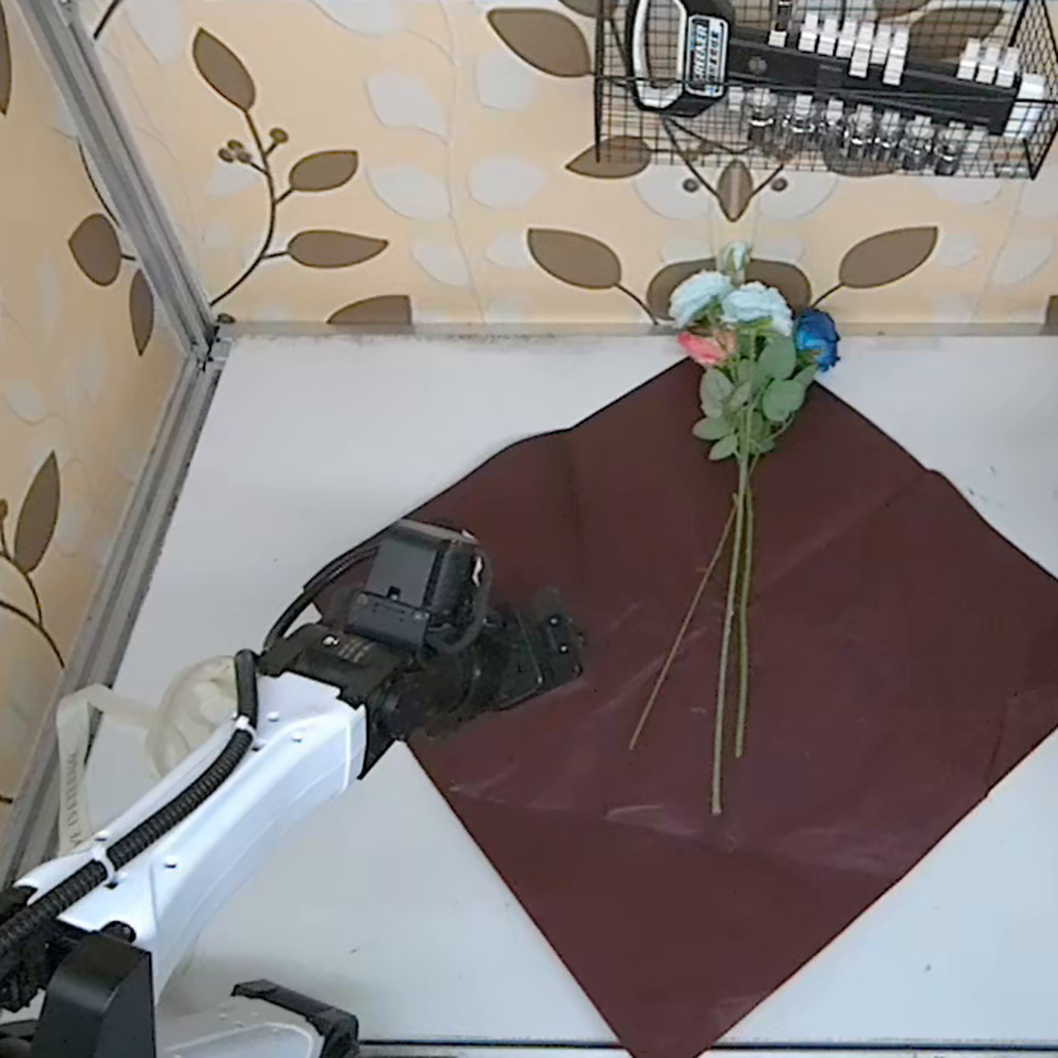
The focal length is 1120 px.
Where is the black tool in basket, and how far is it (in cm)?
(683, 53), 88.1 cm
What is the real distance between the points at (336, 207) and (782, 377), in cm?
48.7
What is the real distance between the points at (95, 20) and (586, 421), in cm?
57.6
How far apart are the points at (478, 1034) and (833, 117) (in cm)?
74.1
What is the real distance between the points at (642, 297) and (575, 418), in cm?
17.1
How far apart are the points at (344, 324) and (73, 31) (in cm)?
38.8
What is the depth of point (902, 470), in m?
1.127
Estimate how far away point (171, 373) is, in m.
1.260
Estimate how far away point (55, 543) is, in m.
1.014
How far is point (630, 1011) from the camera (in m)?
0.769
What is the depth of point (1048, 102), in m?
0.843
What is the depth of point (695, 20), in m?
0.855
